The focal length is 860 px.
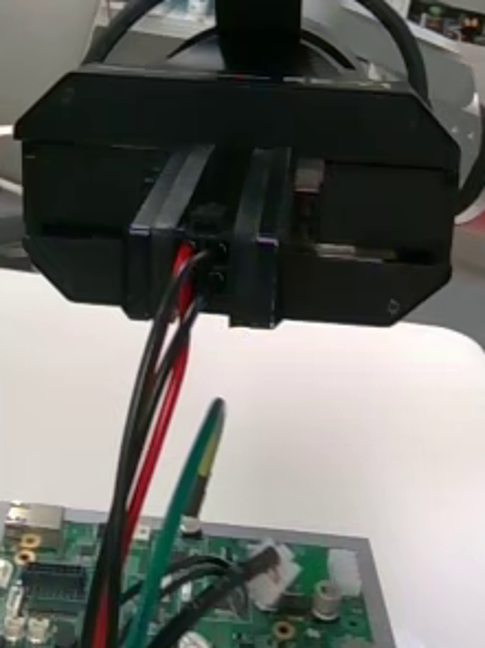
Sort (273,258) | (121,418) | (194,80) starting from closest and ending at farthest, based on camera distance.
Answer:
(273,258) → (194,80) → (121,418)

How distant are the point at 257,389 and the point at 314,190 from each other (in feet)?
2.16

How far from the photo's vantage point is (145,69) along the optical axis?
229mm

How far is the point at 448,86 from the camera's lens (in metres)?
0.36

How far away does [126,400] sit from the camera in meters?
0.83

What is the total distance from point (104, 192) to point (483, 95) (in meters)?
1.79

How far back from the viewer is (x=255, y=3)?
0.810 feet

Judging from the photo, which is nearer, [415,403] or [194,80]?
[194,80]

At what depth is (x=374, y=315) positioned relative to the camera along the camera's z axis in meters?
0.23

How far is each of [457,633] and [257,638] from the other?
283 mm

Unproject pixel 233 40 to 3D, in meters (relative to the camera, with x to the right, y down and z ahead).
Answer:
(-0.003, -0.086, 0.254)

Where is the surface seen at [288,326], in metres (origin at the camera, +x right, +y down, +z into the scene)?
(0.054, 0.001, 1.014)

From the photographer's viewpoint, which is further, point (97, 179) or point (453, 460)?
point (453, 460)

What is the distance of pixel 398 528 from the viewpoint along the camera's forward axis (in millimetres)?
704

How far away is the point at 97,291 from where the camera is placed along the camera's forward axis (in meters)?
0.24

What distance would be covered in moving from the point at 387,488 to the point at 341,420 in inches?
4.16

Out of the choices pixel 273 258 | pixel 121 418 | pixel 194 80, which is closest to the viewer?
pixel 273 258

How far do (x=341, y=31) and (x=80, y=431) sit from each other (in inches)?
21.35

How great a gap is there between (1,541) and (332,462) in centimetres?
40.9

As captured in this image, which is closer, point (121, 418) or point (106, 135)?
point (106, 135)

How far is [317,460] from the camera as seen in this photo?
772 millimetres

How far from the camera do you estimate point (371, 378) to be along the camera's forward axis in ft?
3.04

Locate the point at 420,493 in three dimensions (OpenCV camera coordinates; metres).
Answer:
(0.153, 0.144, 0.753)
